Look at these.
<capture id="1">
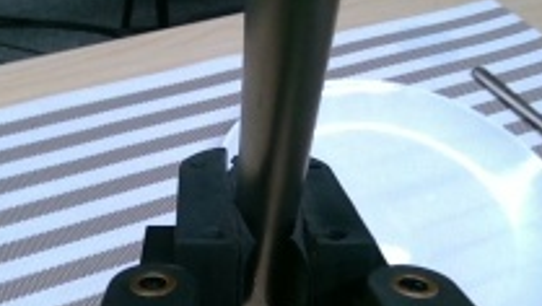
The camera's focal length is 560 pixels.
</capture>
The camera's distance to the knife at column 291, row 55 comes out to 7 cm.
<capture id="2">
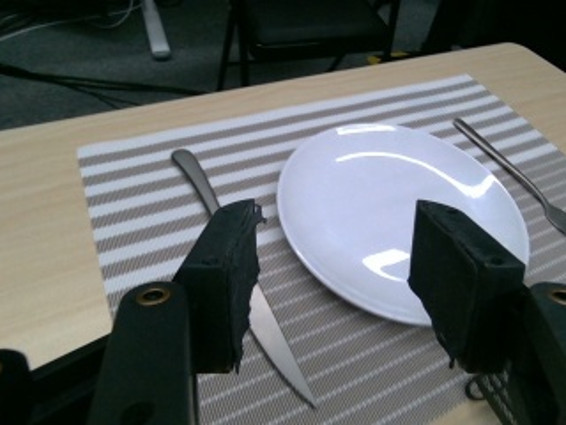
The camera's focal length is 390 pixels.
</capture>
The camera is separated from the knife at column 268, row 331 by 25 cm.
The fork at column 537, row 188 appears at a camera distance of 35 cm.
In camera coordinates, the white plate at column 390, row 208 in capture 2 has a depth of 32 cm.
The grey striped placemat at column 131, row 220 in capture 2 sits 30 cm from the camera.
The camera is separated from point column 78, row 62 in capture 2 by 156 cm.
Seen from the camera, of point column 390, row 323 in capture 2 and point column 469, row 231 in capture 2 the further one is point column 390, row 323 in capture 2.
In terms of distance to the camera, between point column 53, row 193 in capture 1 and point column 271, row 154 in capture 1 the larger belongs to point column 53, row 193 in capture 1.
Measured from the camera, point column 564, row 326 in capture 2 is 6 cm away.
